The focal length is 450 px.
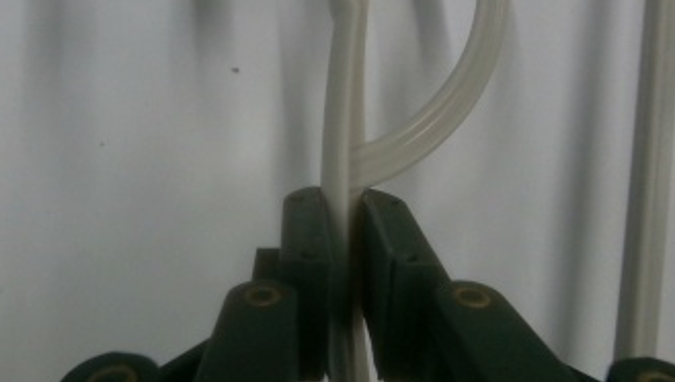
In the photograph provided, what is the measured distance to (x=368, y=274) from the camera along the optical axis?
0.285ft

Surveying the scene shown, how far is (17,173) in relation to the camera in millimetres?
131

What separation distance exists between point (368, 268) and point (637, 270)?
105 mm

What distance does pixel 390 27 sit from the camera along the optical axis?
0.501ft

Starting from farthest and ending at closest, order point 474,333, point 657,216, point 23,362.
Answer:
1. point 657,216
2. point 23,362
3. point 474,333

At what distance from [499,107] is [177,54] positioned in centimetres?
10.7

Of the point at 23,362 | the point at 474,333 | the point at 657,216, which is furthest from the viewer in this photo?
the point at 657,216

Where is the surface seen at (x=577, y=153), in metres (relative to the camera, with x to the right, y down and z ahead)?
(0.077, -0.012, 0.151)

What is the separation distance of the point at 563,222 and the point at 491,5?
0.07 m

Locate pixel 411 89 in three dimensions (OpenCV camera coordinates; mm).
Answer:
(24, -33, 148)

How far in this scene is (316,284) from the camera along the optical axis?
7.2 cm

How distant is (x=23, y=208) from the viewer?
0.13 metres

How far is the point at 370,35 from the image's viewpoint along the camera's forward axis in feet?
0.50

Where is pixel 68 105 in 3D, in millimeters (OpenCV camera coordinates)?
(-87, -28, 137)

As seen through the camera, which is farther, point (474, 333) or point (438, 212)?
point (438, 212)

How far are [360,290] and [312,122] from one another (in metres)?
0.07

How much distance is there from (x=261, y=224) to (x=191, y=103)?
0.149 ft

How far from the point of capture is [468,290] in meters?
0.07

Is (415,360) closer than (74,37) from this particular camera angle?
Yes

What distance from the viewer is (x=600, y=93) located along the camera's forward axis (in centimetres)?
15.6

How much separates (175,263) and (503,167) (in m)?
0.11

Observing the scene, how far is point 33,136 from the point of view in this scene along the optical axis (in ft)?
0.44

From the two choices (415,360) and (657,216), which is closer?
(415,360)
